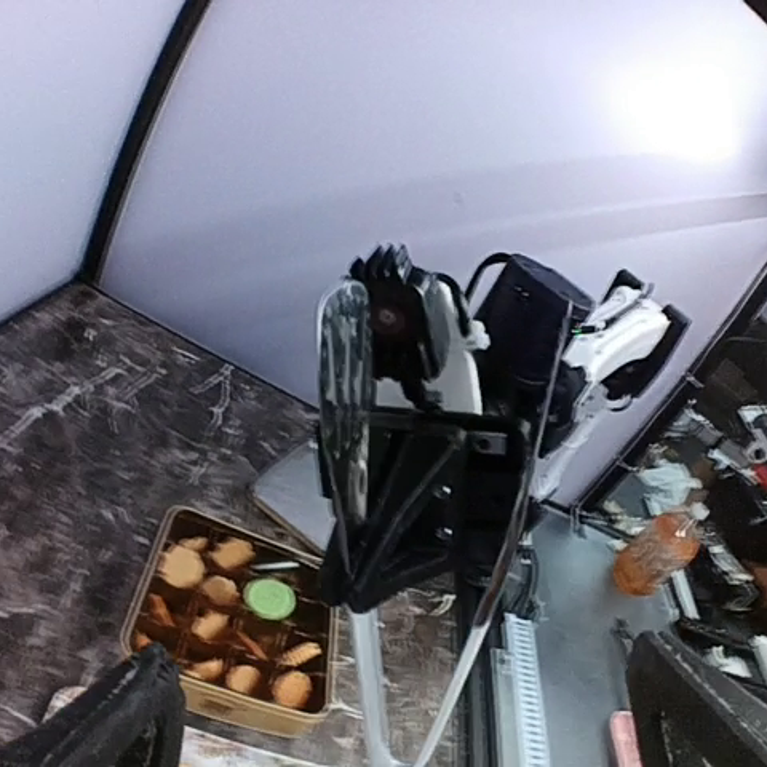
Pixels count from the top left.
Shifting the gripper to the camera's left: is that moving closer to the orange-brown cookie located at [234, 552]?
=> Yes
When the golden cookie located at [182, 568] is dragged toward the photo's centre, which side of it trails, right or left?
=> Left
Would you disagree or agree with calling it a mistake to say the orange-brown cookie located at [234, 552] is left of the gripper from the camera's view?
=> Disagree
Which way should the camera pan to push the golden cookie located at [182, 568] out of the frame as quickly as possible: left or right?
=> Right
